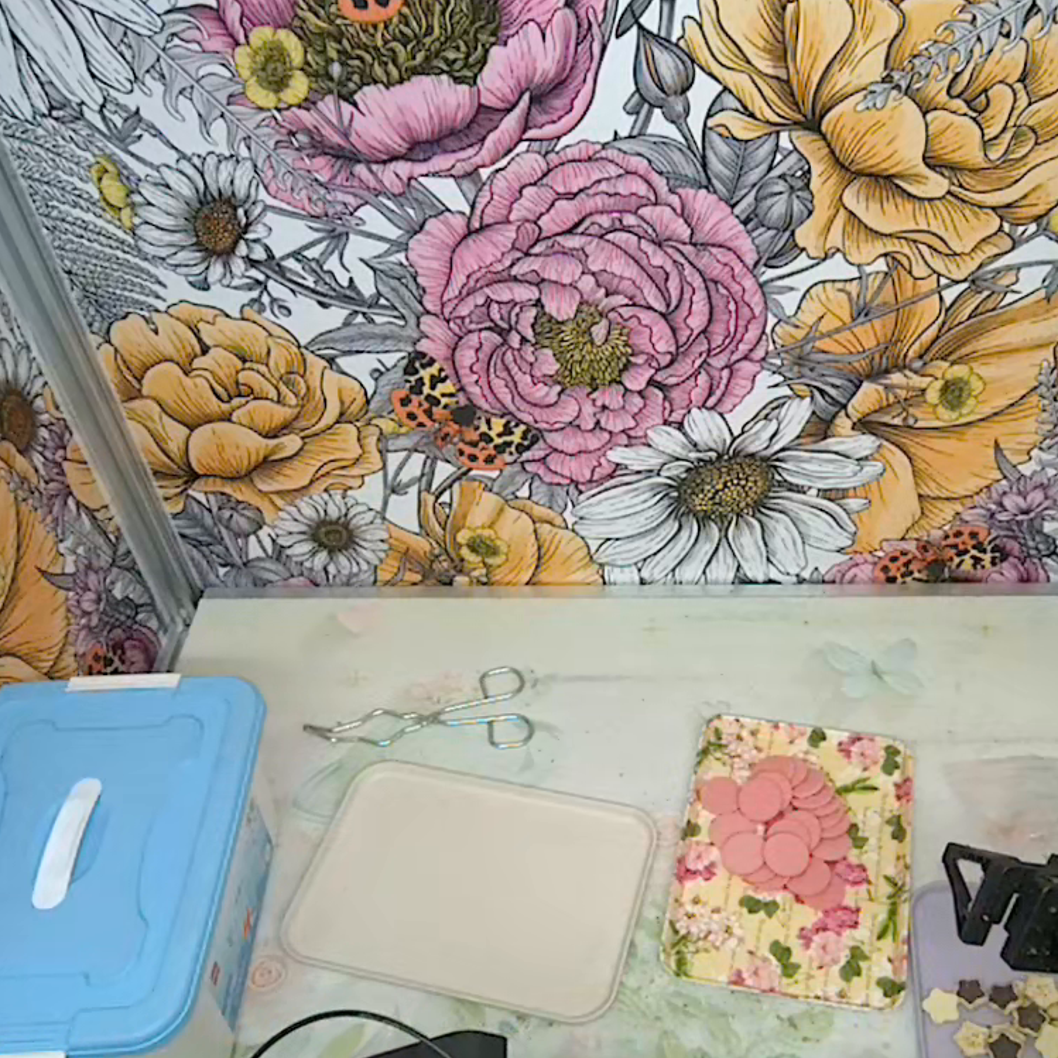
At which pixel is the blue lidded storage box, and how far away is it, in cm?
(79, 907), 78.8 cm
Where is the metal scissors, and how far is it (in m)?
(497, 688), 1.156 m
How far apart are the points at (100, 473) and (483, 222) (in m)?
0.48
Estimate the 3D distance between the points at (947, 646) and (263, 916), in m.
0.77
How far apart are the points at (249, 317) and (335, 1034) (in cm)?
66.5
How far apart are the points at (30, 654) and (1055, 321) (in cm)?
100.7
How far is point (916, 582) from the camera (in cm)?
128.9
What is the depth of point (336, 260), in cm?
97.5
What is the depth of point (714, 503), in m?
1.19
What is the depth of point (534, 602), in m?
1.28
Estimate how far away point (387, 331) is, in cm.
103.2
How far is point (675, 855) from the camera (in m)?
1.01
